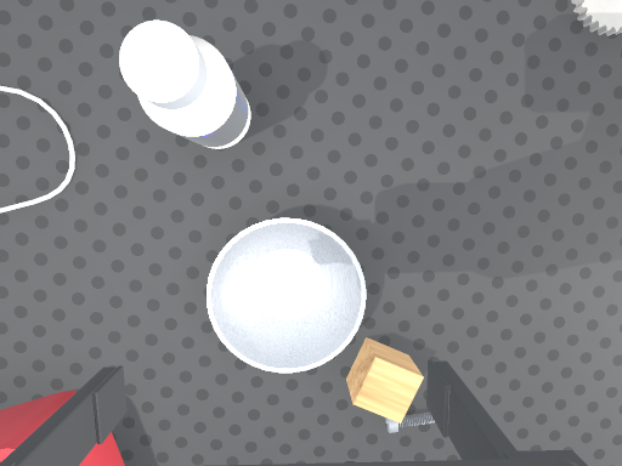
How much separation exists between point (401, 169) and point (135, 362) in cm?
23.1

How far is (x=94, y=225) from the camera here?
0.261m

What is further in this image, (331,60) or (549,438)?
(549,438)

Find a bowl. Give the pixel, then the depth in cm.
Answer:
[286,295], 26.9 cm

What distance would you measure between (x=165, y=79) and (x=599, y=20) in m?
0.277

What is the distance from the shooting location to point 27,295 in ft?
0.870

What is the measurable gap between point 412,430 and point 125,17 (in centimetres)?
34.8

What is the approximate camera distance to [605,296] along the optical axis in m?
0.284

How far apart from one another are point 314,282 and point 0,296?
0.215 meters

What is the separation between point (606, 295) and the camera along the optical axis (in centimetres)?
28.4

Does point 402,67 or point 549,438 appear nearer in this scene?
point 402,67

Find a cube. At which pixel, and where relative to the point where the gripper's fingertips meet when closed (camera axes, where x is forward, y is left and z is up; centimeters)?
(383, 380), offset (12.1, -5.7, -4.4)

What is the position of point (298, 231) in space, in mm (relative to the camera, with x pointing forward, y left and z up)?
(250, 8, 1)

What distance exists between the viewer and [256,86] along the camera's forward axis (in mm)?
255

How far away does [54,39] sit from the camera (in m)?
0.246

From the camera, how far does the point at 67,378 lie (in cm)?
27.4

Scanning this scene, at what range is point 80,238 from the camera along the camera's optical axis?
0.262 meters

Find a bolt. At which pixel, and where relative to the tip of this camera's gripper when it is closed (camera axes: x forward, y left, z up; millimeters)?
[410, 421], offset (153, -83, -87)

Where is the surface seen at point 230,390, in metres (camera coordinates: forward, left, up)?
(0.280, 0.058, -0.114)

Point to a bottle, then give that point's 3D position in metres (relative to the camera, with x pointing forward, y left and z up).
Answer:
[185, 84], at (0.148, 0.048, 0.057)
